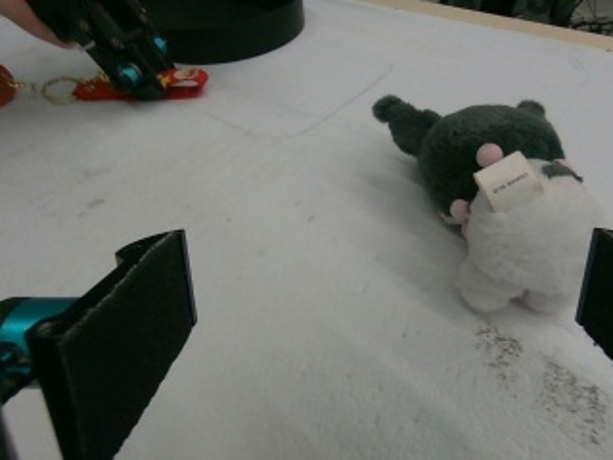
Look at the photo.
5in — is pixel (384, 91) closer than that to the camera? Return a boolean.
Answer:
false
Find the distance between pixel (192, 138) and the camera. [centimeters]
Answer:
around 28.4cm
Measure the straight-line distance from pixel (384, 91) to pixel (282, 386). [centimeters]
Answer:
around 22.4cm
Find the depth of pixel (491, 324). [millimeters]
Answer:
around 162mm
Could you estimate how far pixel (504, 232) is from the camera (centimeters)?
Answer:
around 13.8cm
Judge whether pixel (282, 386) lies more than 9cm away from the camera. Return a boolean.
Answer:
true
